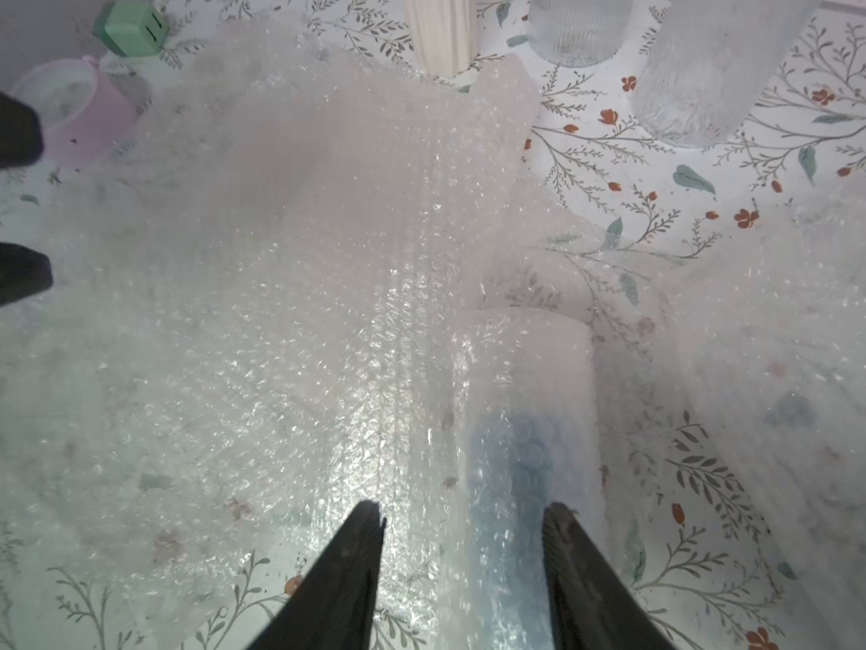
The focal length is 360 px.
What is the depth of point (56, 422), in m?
0.246
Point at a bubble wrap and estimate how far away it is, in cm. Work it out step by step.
Location: (831, 328)
Edge pixels: (825, 200), (825, 619)
Size in the image = 619 - 200 = 419 px
Physical size ≈ 24.5 cm
Depth = focal length · physical size / size in the image = 360 · 24.5 / 419 = 21.1 cm
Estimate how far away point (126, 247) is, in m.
0.290
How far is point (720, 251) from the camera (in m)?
0.253
